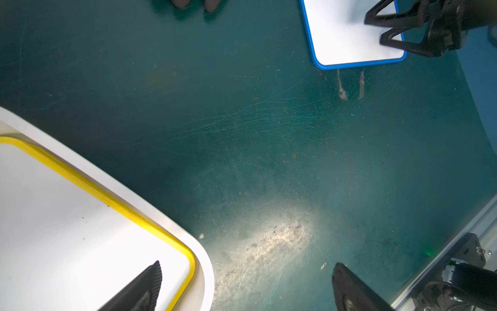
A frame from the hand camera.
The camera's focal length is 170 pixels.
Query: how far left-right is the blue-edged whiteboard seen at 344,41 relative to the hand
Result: 6.4 in right
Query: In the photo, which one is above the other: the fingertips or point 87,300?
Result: the fingertips
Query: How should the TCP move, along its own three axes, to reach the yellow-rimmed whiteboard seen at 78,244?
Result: 6.9 in left, then 2.5 in down, then 2.5 in forward
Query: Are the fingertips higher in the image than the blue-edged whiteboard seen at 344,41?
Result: no
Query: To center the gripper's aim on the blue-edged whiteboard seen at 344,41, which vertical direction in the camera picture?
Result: up
